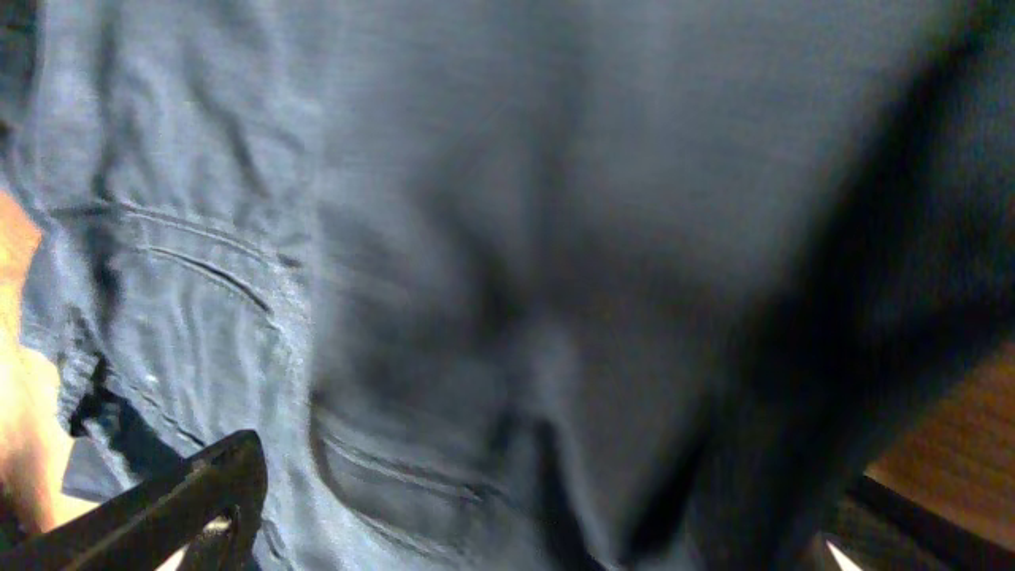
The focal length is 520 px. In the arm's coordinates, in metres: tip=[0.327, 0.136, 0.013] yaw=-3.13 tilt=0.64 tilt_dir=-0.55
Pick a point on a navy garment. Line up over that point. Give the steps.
Navy garment: at (565, 252)
Where the gripper would land: (558, 431)
Error right in the picture ≈ 0.000 m
Error up in the picture ≈ 0.040 m
Picture right, in the arm's axes = (cos(yaw), sin(yaw)) = (cos(-3.13), sin(-3.13)) = (-1.000, -0.012)
Picture up, in the arm's axes = (-sin(yaw), cos(yaw)) = (0.012, -1.000)
Move = error right × picture right + error up × picture up = 0.000 × (-1.000, -0.012) + 0.040 × (0.012, -1.000) = (0.000, -0.040) m
New position = tip + move = (0.327, 0.136) + (0.000, -0.040) = (0.327, 0.096) m
Distance to move = √(0.000² + (-0.040)²) = 0.040 m
Already lined up (within 0.02 m)? 0.040 ≥ 0.02, so no
